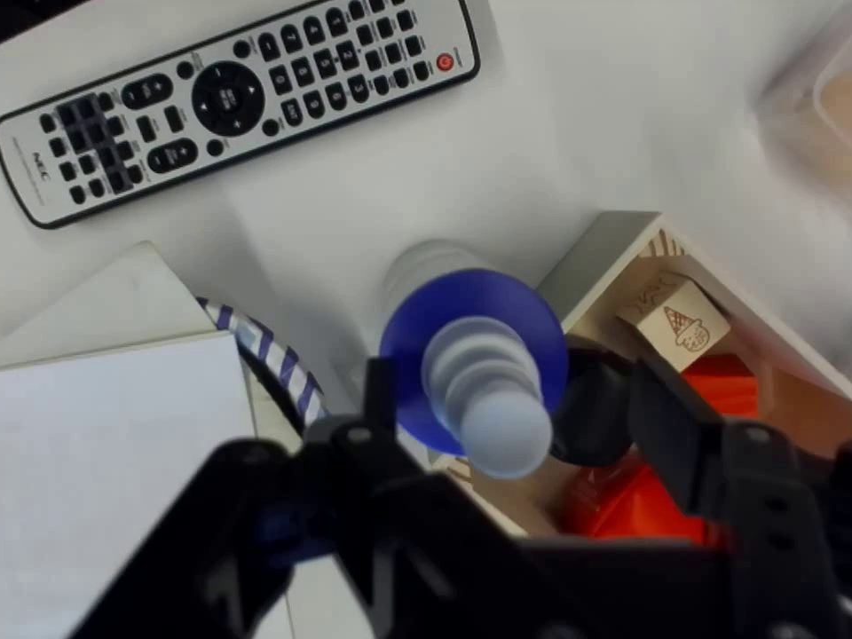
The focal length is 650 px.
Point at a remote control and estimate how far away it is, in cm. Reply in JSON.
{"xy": [339, 59], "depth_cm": 27.3}
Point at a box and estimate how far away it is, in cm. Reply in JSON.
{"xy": [812, 405], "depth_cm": 28.6}
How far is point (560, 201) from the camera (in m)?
0.308
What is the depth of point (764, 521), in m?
0.091
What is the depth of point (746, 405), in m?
0.285
